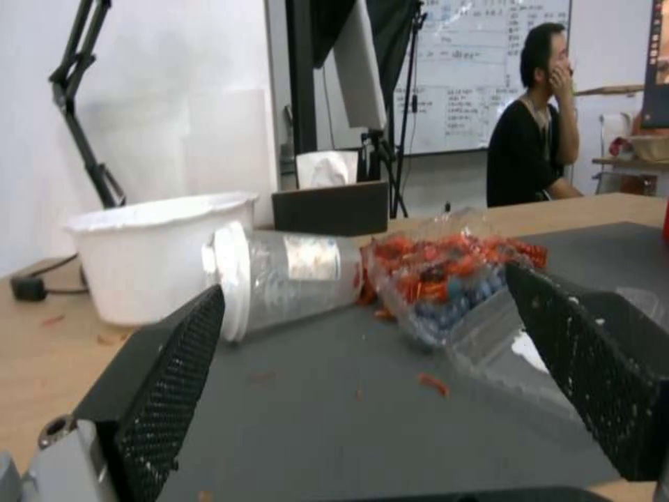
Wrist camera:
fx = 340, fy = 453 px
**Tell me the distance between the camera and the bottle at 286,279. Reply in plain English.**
The bottle at 286,279 sits about 31.3 cm away.

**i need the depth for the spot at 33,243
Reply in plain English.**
Looks like 67.2 cm.

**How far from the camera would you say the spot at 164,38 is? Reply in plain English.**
It's 65.4 cm away.

